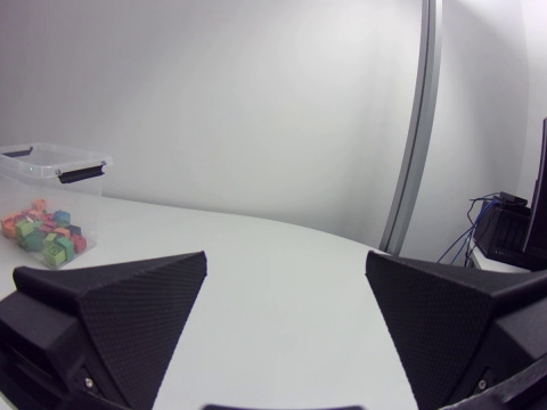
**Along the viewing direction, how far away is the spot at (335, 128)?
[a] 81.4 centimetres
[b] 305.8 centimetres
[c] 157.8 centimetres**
a

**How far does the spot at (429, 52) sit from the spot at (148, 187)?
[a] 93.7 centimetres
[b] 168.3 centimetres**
a

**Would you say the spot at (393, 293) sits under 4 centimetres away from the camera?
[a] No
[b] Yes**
a

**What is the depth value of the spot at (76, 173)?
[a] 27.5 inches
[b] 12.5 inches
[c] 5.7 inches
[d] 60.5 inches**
b

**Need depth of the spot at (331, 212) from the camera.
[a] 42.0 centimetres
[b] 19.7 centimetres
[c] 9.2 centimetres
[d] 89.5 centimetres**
d

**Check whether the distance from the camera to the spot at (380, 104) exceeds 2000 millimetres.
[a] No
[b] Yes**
a

